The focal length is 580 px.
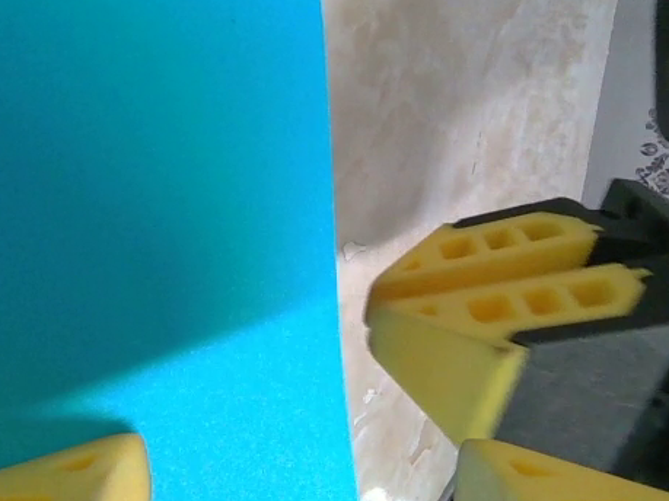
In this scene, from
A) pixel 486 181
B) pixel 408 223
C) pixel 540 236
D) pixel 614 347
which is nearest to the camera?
pixel 614 347

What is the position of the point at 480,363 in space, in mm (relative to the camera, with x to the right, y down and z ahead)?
(32, 25, 129)

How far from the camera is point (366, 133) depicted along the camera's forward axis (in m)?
0.185

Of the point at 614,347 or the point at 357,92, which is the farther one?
the point at 357,92

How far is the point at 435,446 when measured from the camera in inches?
13.19

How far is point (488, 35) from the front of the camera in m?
0.260

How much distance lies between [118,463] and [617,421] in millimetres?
110

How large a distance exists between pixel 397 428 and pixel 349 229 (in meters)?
0.126

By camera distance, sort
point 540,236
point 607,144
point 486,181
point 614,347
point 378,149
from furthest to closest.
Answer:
1. point 607,144
2. point 486,181
3. point 378,149
4. point 540,236
5. point 614,347

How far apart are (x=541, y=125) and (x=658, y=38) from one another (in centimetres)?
23.5

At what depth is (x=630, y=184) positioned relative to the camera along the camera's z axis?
18.2 centimetres

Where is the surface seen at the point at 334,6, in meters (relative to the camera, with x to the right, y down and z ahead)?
(0.000, -0.066, 0.156)

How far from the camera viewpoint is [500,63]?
282 mm

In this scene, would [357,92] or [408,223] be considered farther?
[408,223]

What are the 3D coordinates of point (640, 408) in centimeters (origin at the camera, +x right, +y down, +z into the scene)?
(6.9, 3.6, 13.2)

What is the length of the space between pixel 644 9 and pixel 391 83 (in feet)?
1.593

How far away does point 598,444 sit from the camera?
137 millimetres

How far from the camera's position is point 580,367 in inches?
4.96

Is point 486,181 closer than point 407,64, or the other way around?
point 407,64

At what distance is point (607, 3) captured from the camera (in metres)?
0.467

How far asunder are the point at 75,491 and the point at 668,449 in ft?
0.462

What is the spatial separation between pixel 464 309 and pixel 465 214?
0.509 ft

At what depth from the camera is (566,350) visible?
12.4 centimetres
